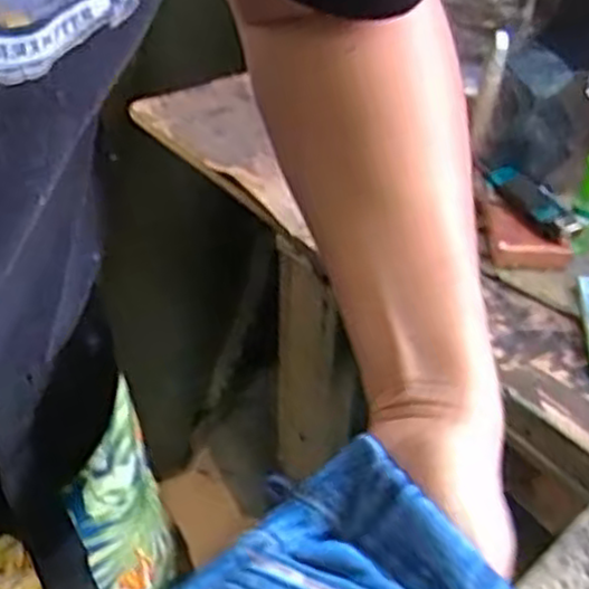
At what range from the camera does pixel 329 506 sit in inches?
11.81

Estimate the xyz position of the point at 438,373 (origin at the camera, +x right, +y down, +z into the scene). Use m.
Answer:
(0.060, 0.033, 0.322)

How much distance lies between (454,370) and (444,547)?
0.085 meters

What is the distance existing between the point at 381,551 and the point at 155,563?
14.59 inches

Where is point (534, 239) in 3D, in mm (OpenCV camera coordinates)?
(166, -37, 535)

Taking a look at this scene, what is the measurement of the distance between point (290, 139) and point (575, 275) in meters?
0.234

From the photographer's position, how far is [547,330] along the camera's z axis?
493mm

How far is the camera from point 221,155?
64.5 cm

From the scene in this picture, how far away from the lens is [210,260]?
145.6 centimetres

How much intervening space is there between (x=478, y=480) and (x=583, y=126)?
15.50 inches

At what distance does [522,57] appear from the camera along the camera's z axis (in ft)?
1.875

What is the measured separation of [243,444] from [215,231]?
0.380 metres

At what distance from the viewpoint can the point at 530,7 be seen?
0.711m

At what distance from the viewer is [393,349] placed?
1.112 ft

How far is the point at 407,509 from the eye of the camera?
0.894 feet

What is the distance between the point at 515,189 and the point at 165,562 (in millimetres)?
391

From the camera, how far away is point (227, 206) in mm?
1424

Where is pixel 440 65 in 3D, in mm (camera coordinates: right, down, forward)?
(71, -108, 386)
